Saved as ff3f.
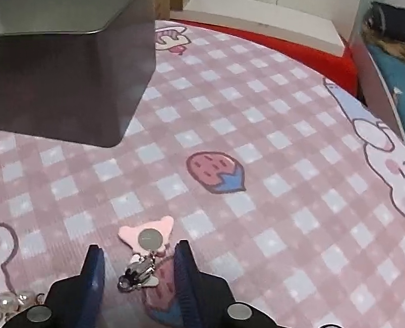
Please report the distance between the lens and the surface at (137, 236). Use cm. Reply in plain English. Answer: Roughly 13.2 centimeters from the viewpoint.
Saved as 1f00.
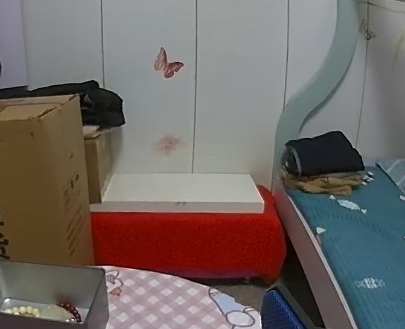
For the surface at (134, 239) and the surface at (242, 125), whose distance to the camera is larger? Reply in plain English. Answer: The surface at (242, 125) is deeper.
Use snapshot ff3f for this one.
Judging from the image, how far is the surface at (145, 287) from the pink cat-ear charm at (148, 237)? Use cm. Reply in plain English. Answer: approx 2.3 centimeters
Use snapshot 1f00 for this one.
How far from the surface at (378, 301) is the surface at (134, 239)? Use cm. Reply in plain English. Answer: I'd say 93.2 centimeters.
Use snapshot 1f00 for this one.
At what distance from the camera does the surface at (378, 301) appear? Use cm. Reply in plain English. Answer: Roughly 87.7 centimeters.
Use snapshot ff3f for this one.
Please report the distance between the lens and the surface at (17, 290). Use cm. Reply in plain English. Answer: Maybe 10.7 centimeters.
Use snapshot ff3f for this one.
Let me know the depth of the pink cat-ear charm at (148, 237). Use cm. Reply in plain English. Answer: Roughly 13.3 centimeters from the viewpoint.
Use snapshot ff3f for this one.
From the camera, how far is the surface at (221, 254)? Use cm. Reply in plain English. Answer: Around 13.3 centimeters.
